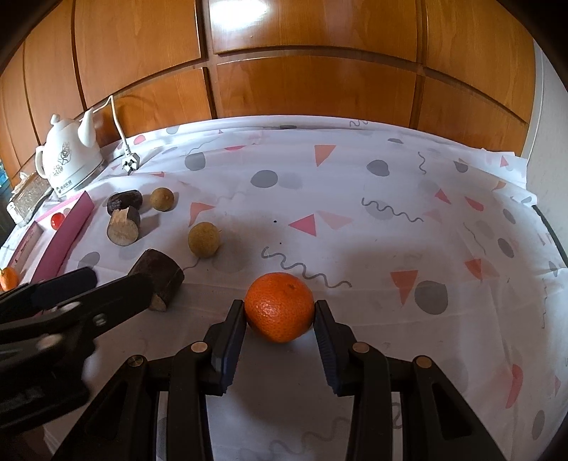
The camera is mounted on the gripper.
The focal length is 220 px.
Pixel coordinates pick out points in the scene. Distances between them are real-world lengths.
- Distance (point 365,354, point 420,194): 21.5 cm
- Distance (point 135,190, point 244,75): 27.6 cm
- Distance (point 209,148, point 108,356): 30.4 cm
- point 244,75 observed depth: 29.3 cm
